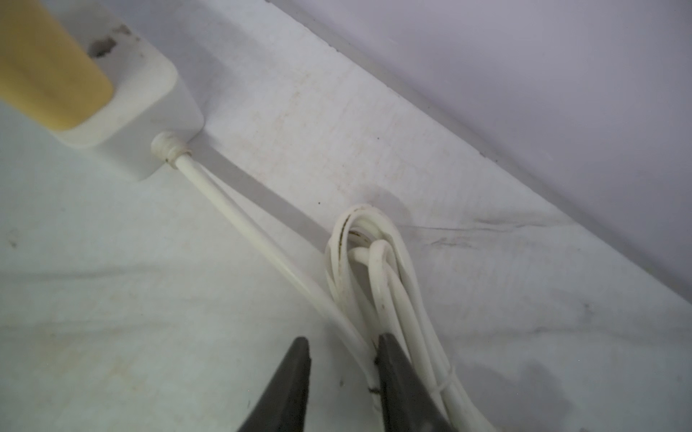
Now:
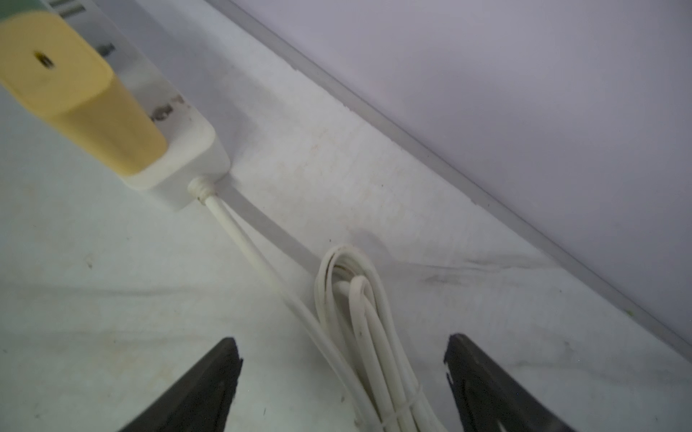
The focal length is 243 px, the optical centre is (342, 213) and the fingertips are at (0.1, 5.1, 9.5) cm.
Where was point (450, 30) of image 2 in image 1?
out of view
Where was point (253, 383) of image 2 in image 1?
[233, 373]
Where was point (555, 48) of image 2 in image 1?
out of view
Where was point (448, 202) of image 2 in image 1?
[453, 155]
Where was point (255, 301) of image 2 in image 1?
[233, 277]
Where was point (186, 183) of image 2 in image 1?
[148, 140]
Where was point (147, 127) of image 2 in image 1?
[82, 62]
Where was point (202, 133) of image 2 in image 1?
[159, 73]
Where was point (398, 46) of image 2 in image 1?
out of view
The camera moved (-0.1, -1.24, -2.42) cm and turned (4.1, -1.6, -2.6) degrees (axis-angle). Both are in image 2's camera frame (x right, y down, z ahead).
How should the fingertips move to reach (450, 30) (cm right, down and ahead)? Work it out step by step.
Match in image 1: out of view, so can't triangulate
Depth by eye ≈ 15.1 cm
Right of the camera ≈ 6.7 cm
Down from the camera ≈ -10.6 cm
Offset = (right, down, depth) - fingertips = (6.7, -10.6, 15.1) - (0.1, 5.1, 9.5) = (6.6, -15.7, 5.6) cm
If I closed now, would that point be between the fingertips? no
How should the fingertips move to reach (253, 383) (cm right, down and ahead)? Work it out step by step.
Match in image 1: (233, 373)
Lens distortion: small
With the camera's turn undone = (233, 373) rotated by (-4.1, 1.6, 2.6) degrees = (228, 392)
Parallax in x = 228 - 253 = -25 px
Pixels from centre = 228 - 342 = -114 px
Depth = (focal length × move right - pixels from centre × move ahead) / parallax = (243 × (-0.1) - (-114) × (-2.42)) / (-25) = (-24.3 - 275.88) / (-25) = -300.18 / (-25) = 12.0 cm
Right of the camera ≈ -4.4 cm
Down from the camera ≈ 7.9 cm
Offset = (right, down, depth) - fingertips = (-4.4, 7.9, 12.0) - (0.1, 5.1, 9.5) = (-4.5, 2.8, 2.5) cm
If I closed now, would that point be between the fingertips? no
